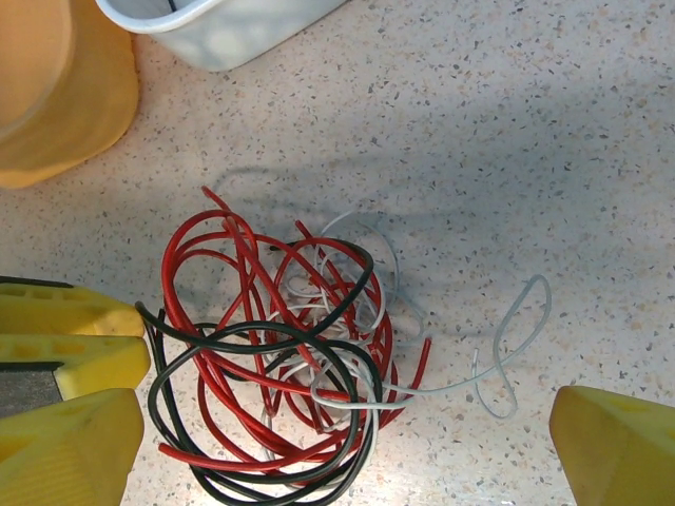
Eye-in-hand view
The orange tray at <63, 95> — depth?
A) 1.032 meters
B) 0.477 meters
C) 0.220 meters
C) 0.220 meters
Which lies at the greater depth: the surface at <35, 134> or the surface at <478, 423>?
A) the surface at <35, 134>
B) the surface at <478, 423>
A) the surface at <35, 134>
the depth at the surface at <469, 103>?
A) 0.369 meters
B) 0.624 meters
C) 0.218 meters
C) 0.218 meters
